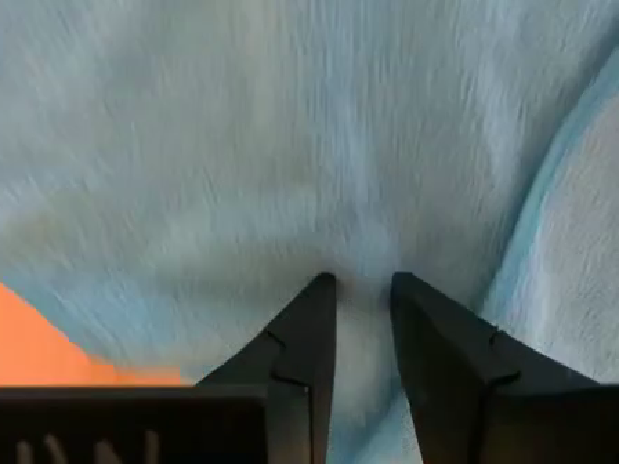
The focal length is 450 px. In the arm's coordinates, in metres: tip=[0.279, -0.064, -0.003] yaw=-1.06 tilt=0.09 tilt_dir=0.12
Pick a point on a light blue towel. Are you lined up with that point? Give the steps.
Light blue towel: pixel (362, 271)
Where the gripper would land: (356, 293)
Error right in the picture ≈ 0.001 m
Error up in the picture ≈ 0.005 m
Picture right, in the arm's axes = (cos(yaw), sin(yaw)) = (cos(-1.06), sin(-1.06)) = (0.489, -0.872)
Picture up, in the arm's axes = (-sin(yaw), cos(yaw)) = (0.872, 0.489)
Move = error right × picture right + error up × picture up = 0.001 × (0.489, -0.872) + 0.005 × (0.872, 0.489) = (0.005, 0.002) m
Target = tip + move = (0.279, -0.064) + (0.005, 0.002) = (0.284, -0.062) m
Distance to move = √(0.005² + 0.002²) = 0.005 m
Lined up (within 0.02 m)? 0.005 < 0.02, so yes
